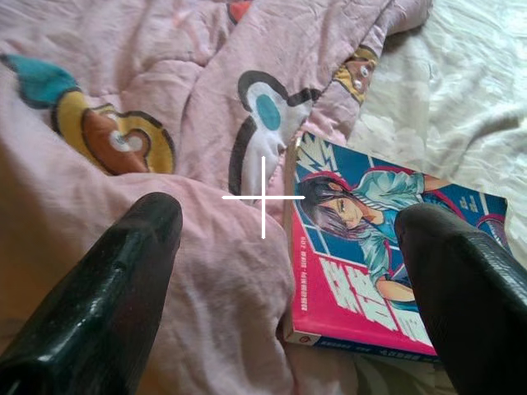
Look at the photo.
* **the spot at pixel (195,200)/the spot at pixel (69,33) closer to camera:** the spot at pixel (195,200)
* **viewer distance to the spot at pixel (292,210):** 0.226m
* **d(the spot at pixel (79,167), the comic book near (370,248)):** 0.187m
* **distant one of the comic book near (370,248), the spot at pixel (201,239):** the comic book near (370,248)
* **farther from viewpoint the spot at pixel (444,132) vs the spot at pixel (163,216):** the spot at pixel (444,132)
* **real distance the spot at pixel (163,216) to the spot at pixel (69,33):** 0.198m
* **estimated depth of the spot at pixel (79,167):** 0.138m
